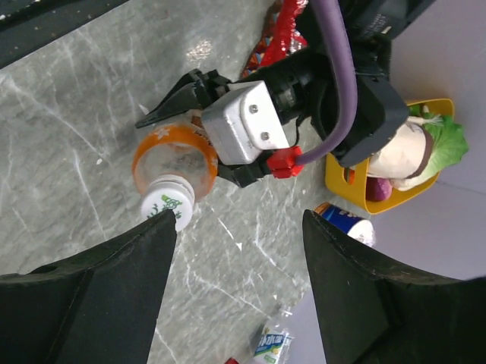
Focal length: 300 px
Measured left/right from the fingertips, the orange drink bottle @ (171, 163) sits 4.7 cm to the left.
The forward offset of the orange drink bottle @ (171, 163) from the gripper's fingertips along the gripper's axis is 5.5 cm.
